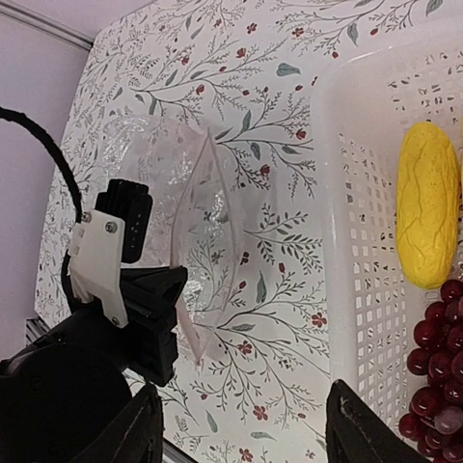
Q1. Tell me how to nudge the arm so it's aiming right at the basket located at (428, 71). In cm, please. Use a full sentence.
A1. Centering the claw on the basket located at (428, 71) means moving it 13.2 centimeters to the right and 10.8 centimeters up.

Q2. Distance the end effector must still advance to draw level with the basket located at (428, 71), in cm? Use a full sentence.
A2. The basket located at (428, 71) lies ahead of the gripper tips, along the gripper axis, by 15.1 centimeters.

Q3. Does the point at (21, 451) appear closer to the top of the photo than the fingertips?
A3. No.

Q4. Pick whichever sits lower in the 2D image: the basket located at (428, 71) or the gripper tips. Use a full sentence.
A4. In the 2D image, the gripper tips appear lower than the basket located at (428, 71).

